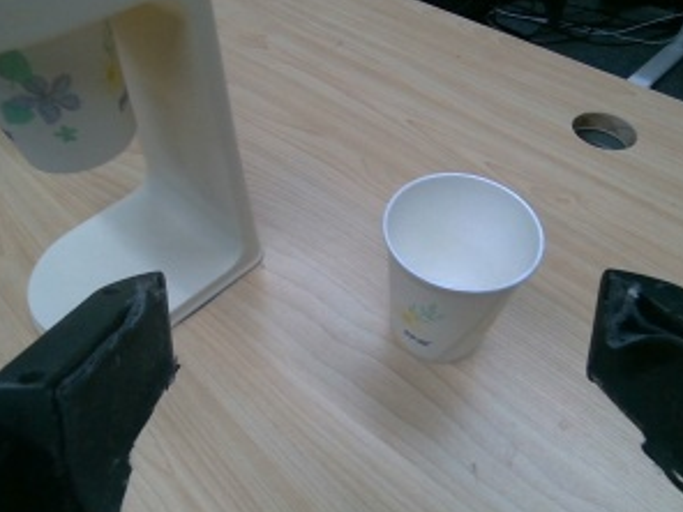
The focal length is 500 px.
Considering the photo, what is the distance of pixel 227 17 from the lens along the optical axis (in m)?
0.520

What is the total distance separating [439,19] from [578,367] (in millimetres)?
392

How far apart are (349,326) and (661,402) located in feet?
0.701

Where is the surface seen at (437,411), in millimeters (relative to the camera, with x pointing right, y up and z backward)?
(48, -79, -254)

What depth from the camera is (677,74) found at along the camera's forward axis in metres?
1.642

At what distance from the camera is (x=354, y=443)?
0.798ft

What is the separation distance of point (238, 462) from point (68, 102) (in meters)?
0.175

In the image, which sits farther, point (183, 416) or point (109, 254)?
point (109, 254)

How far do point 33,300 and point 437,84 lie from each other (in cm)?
35.2

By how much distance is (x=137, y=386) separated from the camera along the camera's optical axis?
0.255ft

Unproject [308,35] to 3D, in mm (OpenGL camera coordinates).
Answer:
(-33, 218, -495)

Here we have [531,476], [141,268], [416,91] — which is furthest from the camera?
[416,91]

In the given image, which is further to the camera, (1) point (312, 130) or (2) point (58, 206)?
(1) point (312, 130)

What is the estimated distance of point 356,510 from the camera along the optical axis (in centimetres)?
22.5

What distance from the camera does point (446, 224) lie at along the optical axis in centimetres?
25.6

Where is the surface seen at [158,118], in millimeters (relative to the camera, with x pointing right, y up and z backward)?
(-97, 73, -263)

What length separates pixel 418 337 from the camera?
254 mm

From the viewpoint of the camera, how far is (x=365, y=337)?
11.03 inches

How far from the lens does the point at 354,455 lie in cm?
24.0

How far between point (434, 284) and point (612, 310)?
120 millimetres

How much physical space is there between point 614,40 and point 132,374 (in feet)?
6.961

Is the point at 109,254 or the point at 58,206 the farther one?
the point at 58,206

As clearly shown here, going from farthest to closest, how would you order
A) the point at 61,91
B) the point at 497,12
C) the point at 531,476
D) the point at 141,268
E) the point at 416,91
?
the point at 497,12, the point at 416,91, the point at 141,268, the point at 531,476, the point at 61,91
